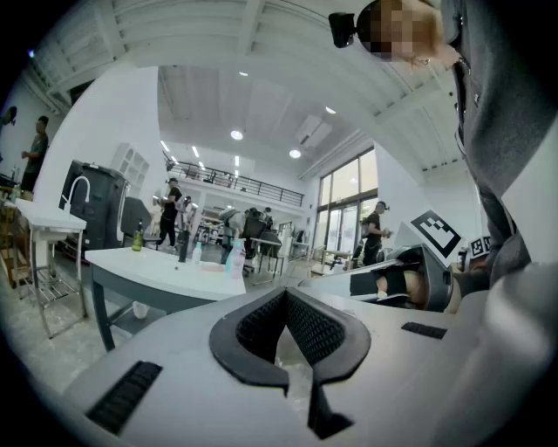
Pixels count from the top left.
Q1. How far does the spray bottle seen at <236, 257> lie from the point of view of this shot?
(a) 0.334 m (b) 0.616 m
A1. (b)

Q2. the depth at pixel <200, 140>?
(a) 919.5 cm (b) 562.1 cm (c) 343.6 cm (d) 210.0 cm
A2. (b)

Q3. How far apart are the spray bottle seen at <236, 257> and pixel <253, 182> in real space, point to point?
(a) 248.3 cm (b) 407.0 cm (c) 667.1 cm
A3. (c)

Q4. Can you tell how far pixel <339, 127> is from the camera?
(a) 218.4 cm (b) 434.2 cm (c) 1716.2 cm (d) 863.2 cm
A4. (b)

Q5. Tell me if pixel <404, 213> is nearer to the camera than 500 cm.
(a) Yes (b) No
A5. (a)

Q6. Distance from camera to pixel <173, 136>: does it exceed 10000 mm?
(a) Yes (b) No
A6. (b)

